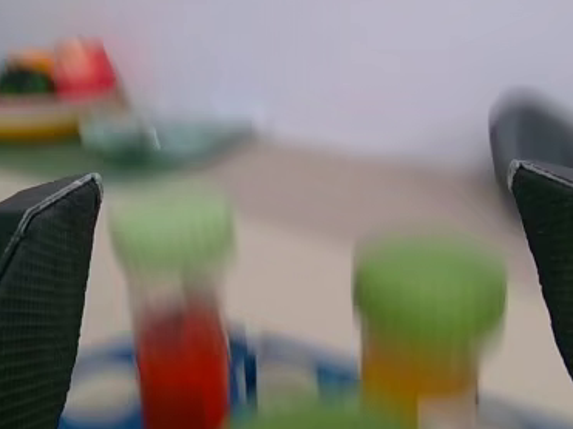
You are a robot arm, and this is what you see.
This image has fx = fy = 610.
What is the true 3D distance from the spot at (57, 266) to the spot at (136, 230)? Answer in cm. Leave out the unit.
7.7

how far the spot at (198, 295) from the spot at (261, 111)
Answer in cm. Leave out the unit.
50.8

Quick one: depth of the spot at (136, 230)? Answer in cm. Leave out the unit.
15.6

The spot at (167, 281) and the spot at (57, 266): which is further from the camera?
spot at (167, 281)

Need depth of the spot at (30, 45) from the camera. Answer in cm. Leave out the unit.
76.5

